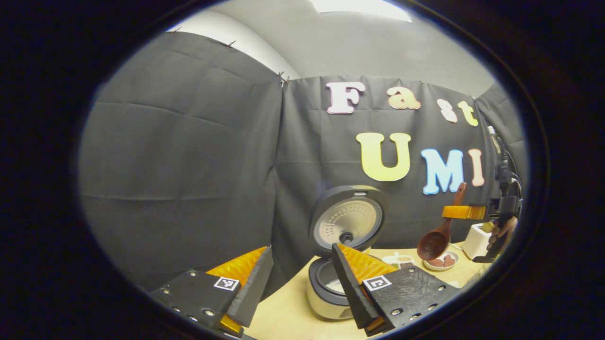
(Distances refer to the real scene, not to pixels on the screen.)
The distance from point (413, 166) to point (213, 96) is 1223 mm.
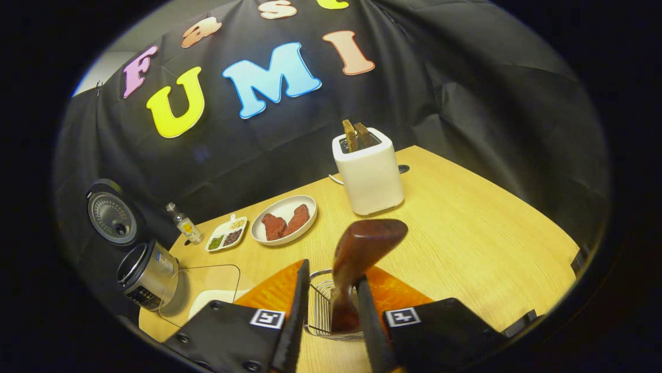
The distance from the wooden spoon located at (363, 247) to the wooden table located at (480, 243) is 272 mm.
